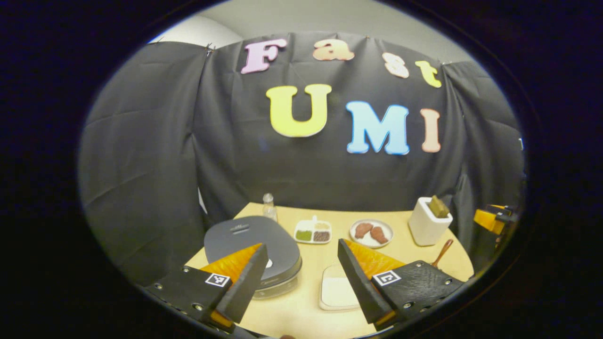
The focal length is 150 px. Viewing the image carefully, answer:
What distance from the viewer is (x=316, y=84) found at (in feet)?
2.290

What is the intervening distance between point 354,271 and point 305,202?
0.825 metres

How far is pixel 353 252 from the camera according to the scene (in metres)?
0.111

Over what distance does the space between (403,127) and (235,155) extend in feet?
3.400

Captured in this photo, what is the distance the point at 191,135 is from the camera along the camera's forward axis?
79.8 centimetres

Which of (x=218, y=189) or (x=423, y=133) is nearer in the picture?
(x=423, y=133)

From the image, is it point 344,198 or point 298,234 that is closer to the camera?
point 298,234

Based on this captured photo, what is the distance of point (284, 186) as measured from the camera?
88.3 centimetres

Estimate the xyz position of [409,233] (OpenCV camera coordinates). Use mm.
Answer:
(560, 355, 583)

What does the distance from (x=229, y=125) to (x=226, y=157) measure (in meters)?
0.237

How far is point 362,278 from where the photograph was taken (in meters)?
0.069

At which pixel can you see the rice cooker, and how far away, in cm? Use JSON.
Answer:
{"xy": [250, 241], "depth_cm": 37.3}

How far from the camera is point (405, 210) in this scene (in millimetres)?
857

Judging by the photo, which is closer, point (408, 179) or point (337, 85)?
point (337, 85)

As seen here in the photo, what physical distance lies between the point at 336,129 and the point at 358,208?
0.564m

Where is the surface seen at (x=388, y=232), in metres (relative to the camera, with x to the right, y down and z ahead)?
(0.424, 0.330, 0.600)

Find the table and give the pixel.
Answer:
(301,310)

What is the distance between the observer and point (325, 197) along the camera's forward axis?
878mm

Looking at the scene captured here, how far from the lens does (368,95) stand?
2.249 ft
